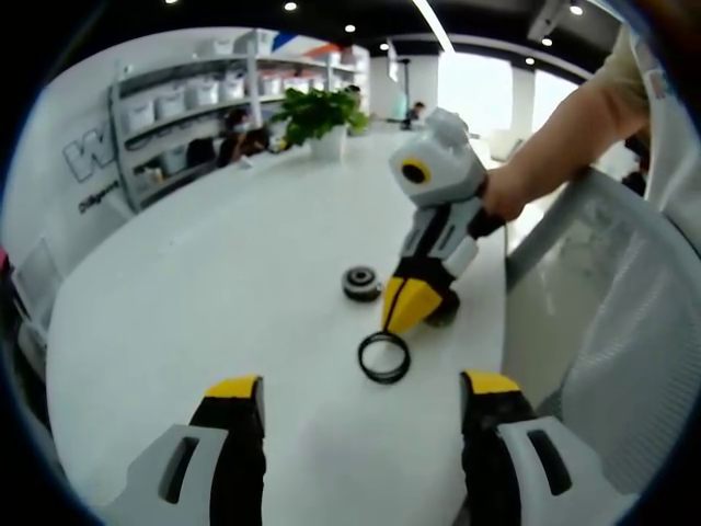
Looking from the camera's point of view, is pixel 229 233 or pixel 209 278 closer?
pixel 209 278

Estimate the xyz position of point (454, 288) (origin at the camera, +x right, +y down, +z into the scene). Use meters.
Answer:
(0.113, 0.023, 0.257)

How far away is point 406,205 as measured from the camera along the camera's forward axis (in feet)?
1.443

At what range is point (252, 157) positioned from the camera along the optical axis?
1.089 m

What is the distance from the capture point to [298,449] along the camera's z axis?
132 mm

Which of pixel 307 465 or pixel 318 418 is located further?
pixel 318 418

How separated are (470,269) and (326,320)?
194 millimetres

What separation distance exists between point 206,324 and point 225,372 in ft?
0.242

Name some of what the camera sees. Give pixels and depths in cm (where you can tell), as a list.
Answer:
- white mesh chair [615,285]
- wheel [362,283]: 24.2 cm
- rings [383,356]

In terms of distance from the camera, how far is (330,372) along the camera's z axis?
0.610 ft

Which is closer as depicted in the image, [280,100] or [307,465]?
[307,465]

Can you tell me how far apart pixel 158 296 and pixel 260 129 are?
2086 mm

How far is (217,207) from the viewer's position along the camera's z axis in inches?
20.32

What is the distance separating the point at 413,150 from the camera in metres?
0.173

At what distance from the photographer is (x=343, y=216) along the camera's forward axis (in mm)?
411

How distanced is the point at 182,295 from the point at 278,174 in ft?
1.806

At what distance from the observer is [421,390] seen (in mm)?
168

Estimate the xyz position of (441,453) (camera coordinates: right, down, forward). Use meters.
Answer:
(0.062, 0.135, 0.124)
